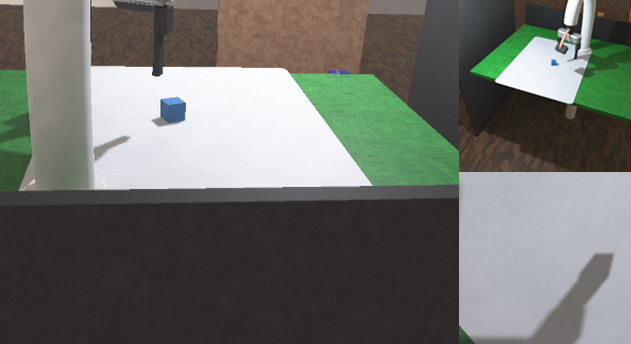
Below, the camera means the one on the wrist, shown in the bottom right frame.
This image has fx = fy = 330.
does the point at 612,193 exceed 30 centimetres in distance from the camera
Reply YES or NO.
NO
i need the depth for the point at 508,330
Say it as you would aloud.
twenty-six centimetres
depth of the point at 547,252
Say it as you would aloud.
twenty-one centimetres
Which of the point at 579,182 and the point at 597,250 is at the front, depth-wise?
the point at 579,182
